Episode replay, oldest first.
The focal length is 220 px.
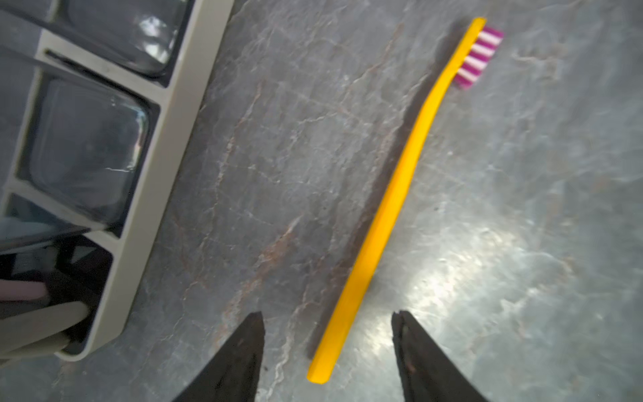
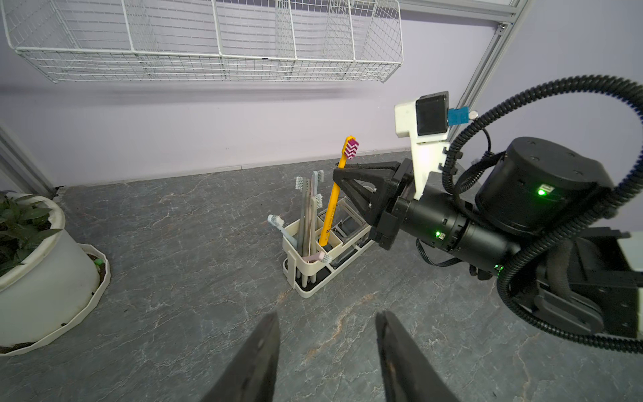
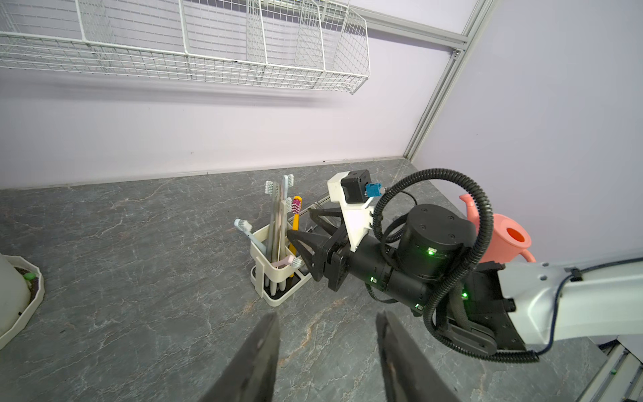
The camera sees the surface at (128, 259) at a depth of 40 centimeters.
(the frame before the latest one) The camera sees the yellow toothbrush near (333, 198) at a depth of 31 centimeters.
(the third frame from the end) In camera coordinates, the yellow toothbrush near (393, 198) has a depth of 10 centimeters.
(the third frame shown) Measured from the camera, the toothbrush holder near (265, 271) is 35 centimeters away.
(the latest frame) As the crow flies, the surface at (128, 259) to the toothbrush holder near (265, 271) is 26 centimeters.
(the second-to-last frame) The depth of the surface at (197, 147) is 58 centimeters.
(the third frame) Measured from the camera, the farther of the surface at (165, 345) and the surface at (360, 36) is the surface at (360, 36).
